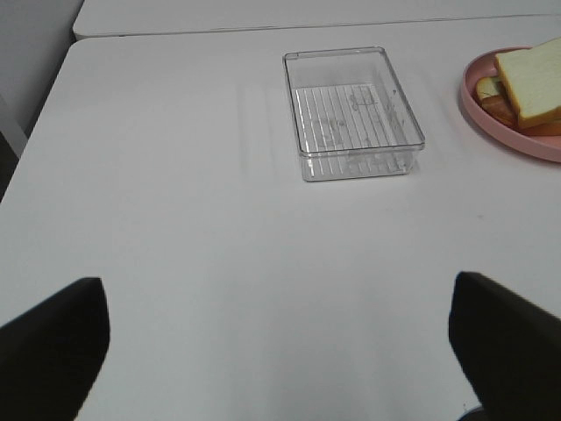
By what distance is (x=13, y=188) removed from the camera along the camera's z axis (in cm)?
48.1

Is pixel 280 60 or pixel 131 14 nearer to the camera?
pixel 280 60

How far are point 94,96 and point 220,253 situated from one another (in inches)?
12.52

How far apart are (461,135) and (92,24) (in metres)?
0.593

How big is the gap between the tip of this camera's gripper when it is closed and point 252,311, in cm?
26.8

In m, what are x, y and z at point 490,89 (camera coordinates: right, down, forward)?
(0.263, -0.127, 0.542)

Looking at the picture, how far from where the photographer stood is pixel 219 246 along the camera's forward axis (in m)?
0.425

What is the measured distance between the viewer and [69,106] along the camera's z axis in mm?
574

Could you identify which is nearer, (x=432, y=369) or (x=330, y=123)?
(x=432, y=369)

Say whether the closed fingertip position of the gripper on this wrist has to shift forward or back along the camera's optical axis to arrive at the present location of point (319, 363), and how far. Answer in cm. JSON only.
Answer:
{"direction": "forward", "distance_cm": 22.6}

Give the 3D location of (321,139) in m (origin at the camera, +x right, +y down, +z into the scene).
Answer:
(0.052, -0.062, 0.525)

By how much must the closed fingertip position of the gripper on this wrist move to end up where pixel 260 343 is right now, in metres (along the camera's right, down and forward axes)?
(-0.015, 0.094, 0.238)

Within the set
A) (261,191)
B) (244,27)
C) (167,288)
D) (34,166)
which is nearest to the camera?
(167,288)

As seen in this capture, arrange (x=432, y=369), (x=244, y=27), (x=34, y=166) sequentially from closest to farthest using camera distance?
1. (x=432, y=369)
2. (x=34, y=166)
3. (x=244, y=27)

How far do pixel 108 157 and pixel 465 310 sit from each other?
0.472 meters

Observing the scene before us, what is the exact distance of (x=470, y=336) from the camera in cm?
11.1

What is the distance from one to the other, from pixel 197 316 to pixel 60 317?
293 mm

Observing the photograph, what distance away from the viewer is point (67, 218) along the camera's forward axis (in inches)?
17.74

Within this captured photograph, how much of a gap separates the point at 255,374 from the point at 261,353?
0.017 meters

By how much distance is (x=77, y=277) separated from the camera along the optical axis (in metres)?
0.405

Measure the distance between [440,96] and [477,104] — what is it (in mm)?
51

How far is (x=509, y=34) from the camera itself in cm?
66.4

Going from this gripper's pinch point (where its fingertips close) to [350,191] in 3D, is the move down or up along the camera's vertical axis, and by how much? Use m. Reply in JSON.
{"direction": "up", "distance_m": 0.031}

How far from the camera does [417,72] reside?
60.9cm

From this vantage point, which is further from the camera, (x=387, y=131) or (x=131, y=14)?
(x=131, y=14)

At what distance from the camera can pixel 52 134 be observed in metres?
0.538

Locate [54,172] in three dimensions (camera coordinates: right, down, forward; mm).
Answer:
(-254, -21, 495)
